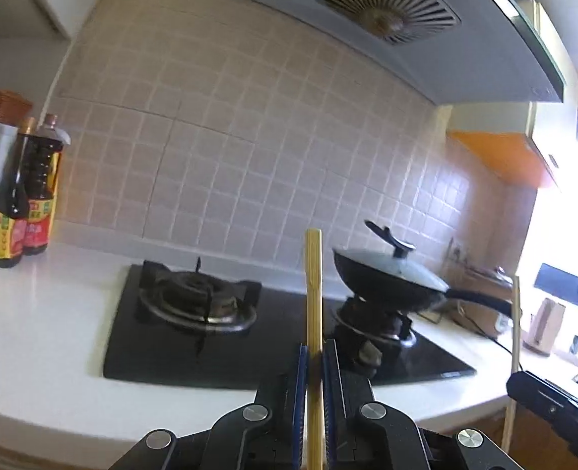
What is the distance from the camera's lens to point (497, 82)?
26.39 inches

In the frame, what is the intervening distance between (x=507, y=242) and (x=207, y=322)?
4.519 ft

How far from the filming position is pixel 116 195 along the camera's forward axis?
0.687 metres

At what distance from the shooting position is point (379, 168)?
96.0 cm

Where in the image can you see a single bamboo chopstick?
(314,285)

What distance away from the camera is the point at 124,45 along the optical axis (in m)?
0.603

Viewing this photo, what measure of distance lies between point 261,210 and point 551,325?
3.960 feet

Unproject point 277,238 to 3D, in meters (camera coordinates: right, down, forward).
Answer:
(-0.031, 0.009, 0.879)

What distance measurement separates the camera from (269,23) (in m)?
0.728

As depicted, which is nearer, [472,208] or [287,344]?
[287,344]

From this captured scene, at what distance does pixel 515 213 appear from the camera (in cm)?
119.3

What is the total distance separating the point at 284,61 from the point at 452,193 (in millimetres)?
807

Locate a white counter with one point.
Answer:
[39,345]

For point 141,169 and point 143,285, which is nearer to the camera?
point 143,285

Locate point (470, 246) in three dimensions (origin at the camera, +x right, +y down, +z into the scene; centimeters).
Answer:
(81.4, 3.1, 122.5)

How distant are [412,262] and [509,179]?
3.150 ft

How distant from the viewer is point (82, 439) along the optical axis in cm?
18.1

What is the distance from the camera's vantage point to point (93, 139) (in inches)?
24.95

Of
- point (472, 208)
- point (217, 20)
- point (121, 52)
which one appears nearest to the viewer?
point (121, 52)
